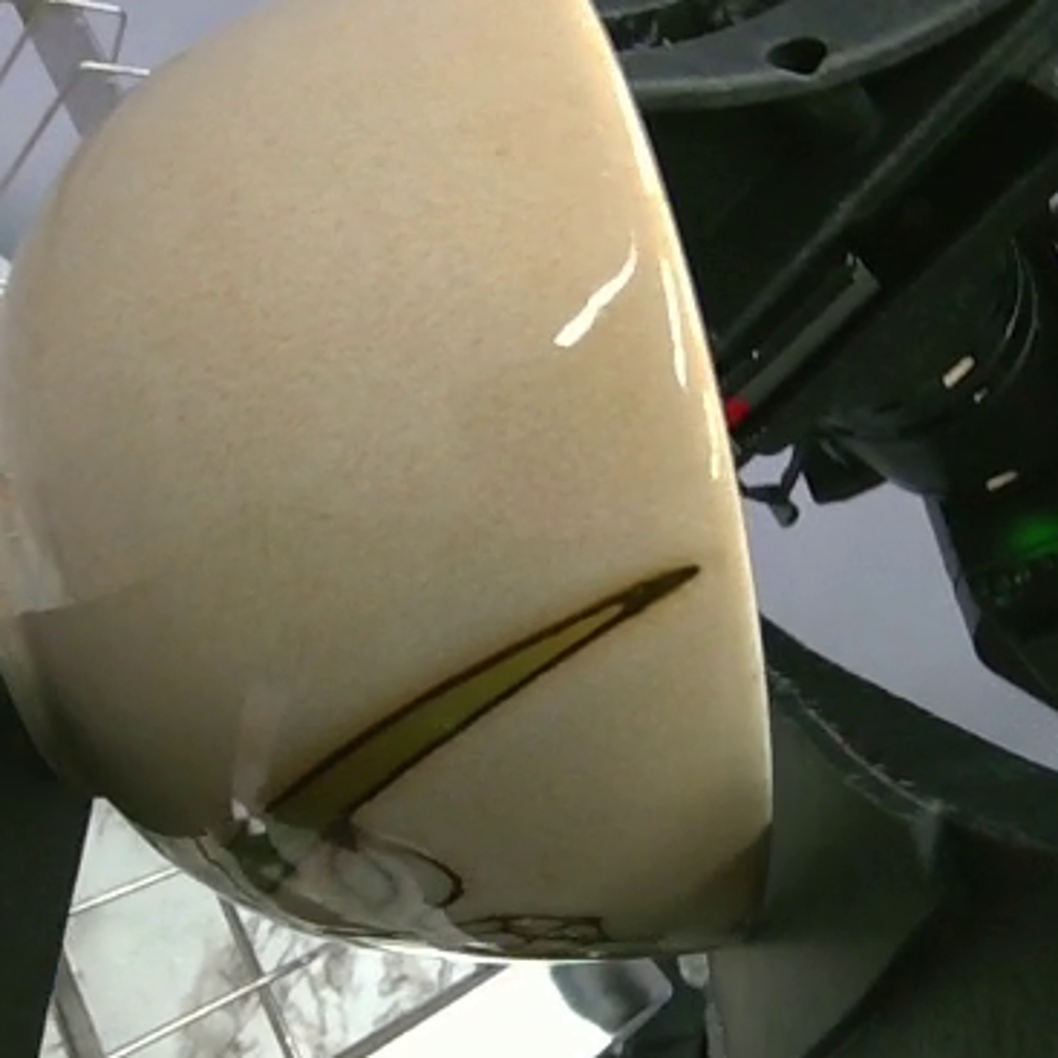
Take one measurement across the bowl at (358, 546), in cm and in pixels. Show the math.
Actual size: about 8.5 cm
Edges: (231, 27), (463, 953)
Size in the image = sqrt((463 - 231)^2 + (953 - 27)^2) = 955 px
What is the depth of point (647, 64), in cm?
16.2
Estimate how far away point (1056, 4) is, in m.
0.162
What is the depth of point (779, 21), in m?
0.168
